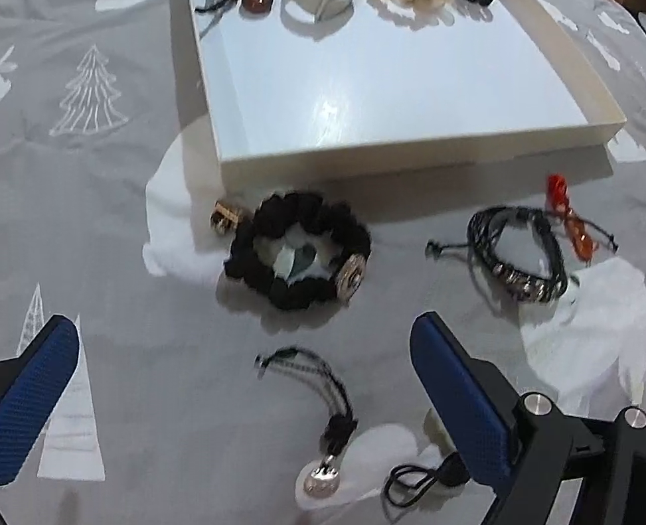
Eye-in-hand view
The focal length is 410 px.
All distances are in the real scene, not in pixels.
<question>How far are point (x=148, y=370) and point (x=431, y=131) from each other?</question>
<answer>8.5 in.</answer>
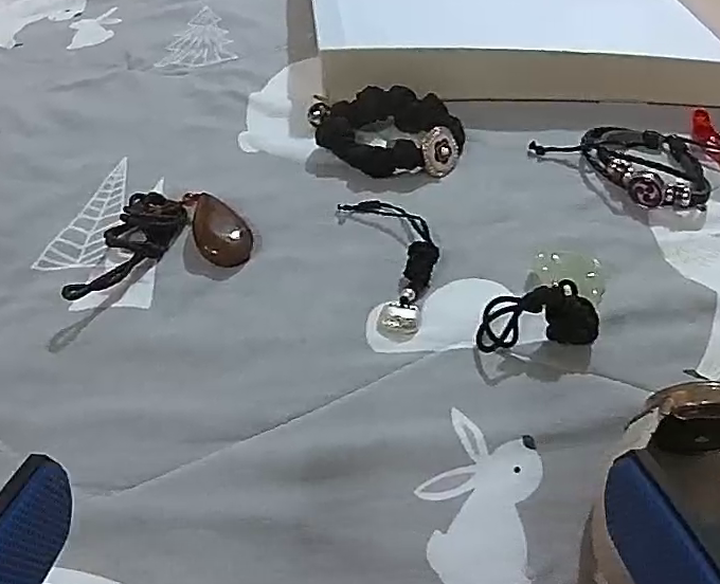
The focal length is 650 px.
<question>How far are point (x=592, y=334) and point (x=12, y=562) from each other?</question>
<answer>8.2 in.</answer>
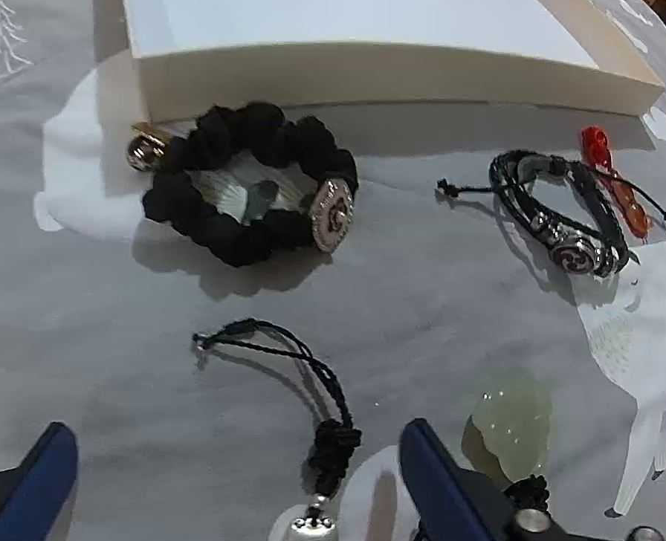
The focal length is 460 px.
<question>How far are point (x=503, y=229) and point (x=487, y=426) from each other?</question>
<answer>3.1 in.</answer>
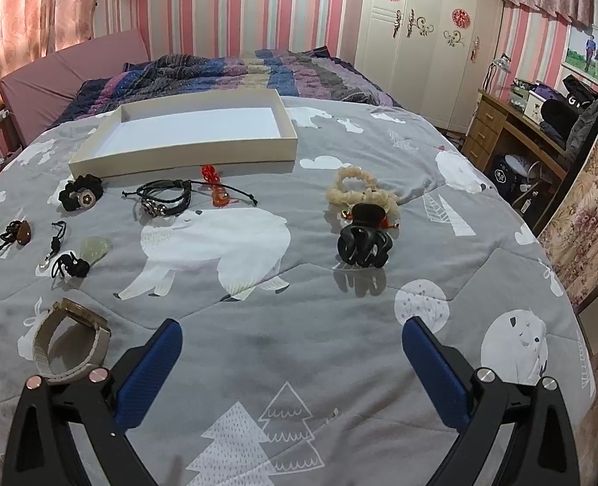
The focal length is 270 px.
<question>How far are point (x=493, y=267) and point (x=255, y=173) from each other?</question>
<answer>12.1 in.</answer>
